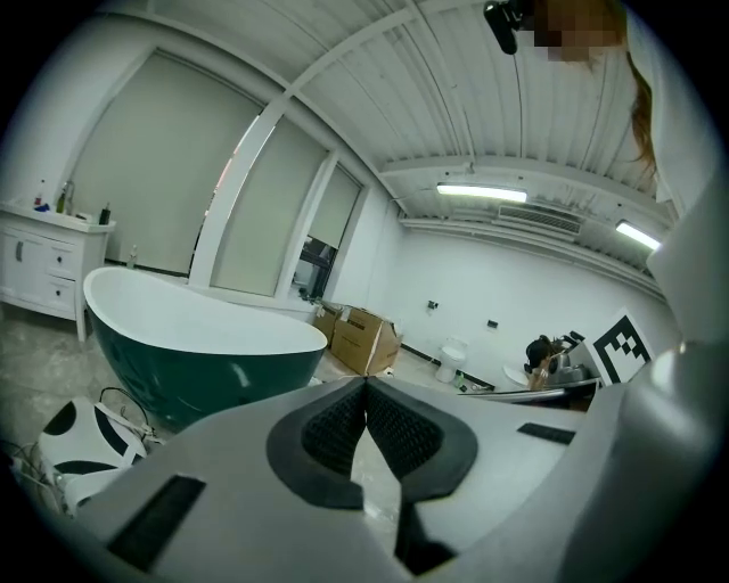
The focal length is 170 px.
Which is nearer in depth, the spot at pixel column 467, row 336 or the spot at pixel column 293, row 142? The spot at pixel column 293, row 142.
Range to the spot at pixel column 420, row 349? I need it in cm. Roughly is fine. 331 centimeters.
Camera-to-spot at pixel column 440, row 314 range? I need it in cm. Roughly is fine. 322 centimeters.
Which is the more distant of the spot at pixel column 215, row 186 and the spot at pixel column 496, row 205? The spot at pixel column 496, row 205.
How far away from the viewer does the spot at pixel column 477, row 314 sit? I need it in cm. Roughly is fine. 282 centimeters.
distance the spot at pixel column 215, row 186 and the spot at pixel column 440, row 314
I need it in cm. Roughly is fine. 390 centimeters.
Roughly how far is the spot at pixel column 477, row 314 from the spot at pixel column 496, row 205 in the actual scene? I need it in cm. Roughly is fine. 198 centimeters.
